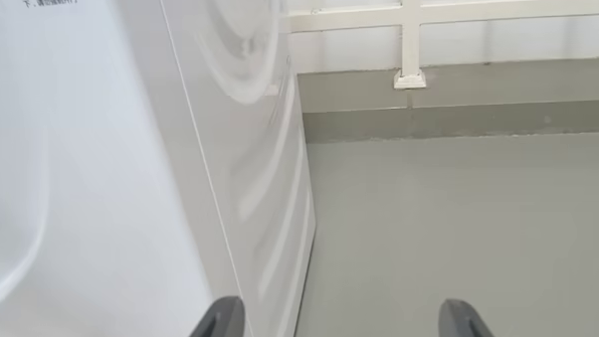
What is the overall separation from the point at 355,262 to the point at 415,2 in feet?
1.686

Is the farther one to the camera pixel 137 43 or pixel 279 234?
pixel 279 234

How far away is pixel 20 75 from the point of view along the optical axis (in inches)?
11.04

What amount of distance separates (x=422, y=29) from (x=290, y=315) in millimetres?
711

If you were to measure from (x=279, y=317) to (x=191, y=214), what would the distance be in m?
0.243

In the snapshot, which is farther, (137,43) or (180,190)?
(180,190)

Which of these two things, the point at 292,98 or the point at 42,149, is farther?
the point at 292,98

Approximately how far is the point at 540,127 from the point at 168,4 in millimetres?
807

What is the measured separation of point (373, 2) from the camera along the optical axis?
97.4 cm

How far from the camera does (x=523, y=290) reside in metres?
0.589

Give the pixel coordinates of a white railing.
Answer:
[589,0]

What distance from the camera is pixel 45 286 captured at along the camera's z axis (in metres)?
0.351

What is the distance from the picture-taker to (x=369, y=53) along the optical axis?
1062 mm

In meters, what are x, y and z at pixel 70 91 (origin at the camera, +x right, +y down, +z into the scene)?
(-0.119, -0.040, 0.269)

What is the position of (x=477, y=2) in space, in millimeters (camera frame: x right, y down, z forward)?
(327, -301, 921)

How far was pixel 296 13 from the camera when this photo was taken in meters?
0.958

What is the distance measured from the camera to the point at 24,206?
1.085ft

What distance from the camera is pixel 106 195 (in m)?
0.301
